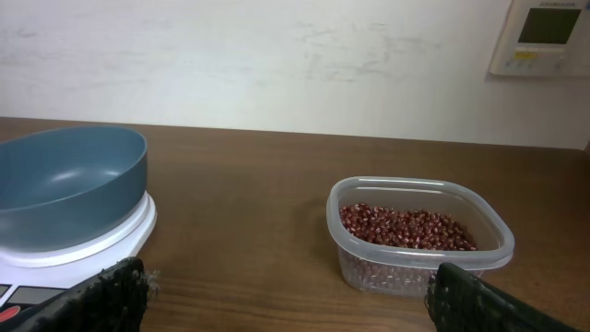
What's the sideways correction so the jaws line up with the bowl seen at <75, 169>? left 0.268 m
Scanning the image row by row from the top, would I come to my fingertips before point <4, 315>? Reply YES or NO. YES
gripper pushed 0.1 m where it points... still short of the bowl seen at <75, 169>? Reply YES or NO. YES
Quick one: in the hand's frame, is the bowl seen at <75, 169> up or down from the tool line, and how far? down 0.084 m
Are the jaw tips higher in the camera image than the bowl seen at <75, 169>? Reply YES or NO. NO
